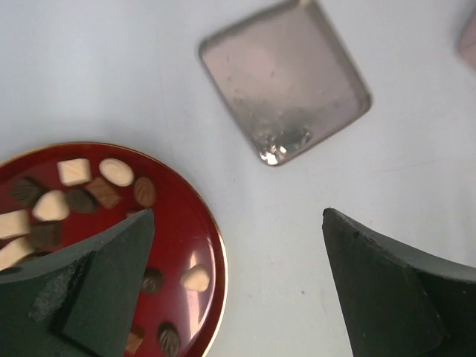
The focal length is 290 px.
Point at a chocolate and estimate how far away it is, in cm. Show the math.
Location: (100, 189)
Edges: (92, 181), (115, 204)
Apparent span = sqrt((115 - 92)**2 + (204 - 181)**2) = 33 px
Actual span ~ 3.4 cm
Distance = focal length * actual span / apparent span = 290 * 3.4 / 33 = 29.9 cm
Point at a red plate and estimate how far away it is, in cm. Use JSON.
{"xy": [187, 241], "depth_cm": 33.9}
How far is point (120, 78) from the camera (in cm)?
33.6
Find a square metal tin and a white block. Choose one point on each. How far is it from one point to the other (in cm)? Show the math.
Square metal tin: at (286, 78), depth ~ 37.6 cm
White block: at (75, 172), depth ~ 30.7 cm
Offset across the image ~ 26.6 cm
Depth offset = 37.6 - 30.7 = 6.9 cm
Total distance = sqrt(offset across the image**2 + depth offset**2) = sqrt(26.6**2 + 6.9**2) = 27.5 cm
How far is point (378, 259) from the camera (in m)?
0.089
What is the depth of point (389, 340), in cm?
8.4
